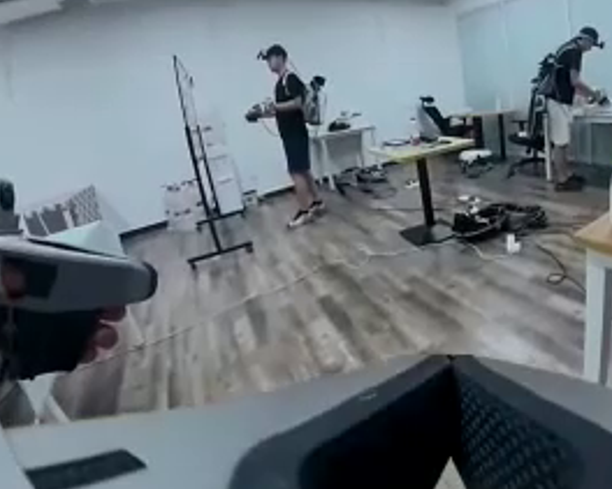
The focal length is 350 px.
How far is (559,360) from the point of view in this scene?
115.9 cm

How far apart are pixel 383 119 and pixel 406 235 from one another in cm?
288.1

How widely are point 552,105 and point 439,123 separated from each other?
2510 millimetres

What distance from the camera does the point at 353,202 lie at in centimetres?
403.8

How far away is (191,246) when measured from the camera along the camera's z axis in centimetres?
394.8

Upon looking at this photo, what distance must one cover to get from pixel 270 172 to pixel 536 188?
3.448m

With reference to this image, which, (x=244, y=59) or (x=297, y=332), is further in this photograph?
(x=244, y=59)

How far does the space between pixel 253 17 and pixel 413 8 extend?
2.460 metres

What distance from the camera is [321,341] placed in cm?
187.4

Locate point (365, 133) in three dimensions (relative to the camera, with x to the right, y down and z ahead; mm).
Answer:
(798, -1623, 5012)

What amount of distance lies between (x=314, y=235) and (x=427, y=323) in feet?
5.847

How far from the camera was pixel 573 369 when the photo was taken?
108.5cm

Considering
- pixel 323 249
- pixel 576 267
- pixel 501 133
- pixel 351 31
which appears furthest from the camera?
pixel 351 31

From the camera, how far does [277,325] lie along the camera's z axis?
7.023ft

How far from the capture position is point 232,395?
1.703m

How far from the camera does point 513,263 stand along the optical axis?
191.1 centimetres

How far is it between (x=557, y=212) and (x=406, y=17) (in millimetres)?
4081

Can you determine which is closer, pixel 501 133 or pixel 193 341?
pixel 193 341

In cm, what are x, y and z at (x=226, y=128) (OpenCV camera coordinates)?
(-109.5, -145.6, 470.0)

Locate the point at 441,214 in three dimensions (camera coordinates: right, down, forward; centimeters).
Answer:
(119.1, -25.4, 300.2)

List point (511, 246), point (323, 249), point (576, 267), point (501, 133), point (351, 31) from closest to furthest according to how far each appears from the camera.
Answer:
1. point (576, 267)
2. point (511, 246)
3. point (323, 249)
4. point (501, 133)
5. point (351, 31)

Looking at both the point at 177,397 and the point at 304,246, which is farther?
the point at 304,246

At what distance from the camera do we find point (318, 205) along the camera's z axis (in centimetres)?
388.9
